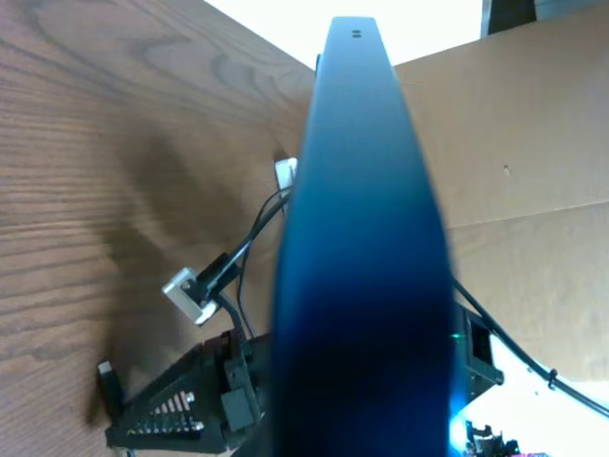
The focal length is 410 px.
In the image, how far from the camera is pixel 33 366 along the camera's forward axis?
0.281 meters

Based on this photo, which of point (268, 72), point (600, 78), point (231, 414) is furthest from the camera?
point (600, 78)

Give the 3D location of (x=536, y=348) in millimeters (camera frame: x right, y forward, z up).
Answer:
(546, 917, -283)

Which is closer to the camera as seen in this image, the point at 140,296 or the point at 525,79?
the point at 140,296

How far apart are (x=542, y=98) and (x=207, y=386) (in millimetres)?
892

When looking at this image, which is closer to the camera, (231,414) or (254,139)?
(231,414)

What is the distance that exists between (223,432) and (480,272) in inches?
32.02

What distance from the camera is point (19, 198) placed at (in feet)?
0.954

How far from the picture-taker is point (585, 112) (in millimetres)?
812

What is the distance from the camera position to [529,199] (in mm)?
881

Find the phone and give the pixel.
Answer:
[367, 255]

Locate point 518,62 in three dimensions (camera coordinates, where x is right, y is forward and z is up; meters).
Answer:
(0.466, 0.852, 0.361)

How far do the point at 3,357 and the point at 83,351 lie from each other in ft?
0.172

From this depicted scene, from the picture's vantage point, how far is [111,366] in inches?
12.80

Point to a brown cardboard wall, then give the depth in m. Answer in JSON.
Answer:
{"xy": [570, 152], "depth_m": 0.835}

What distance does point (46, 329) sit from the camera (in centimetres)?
29.1

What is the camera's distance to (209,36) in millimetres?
542

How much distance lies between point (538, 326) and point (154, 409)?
2.958 feet

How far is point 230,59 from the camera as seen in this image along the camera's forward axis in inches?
22.81
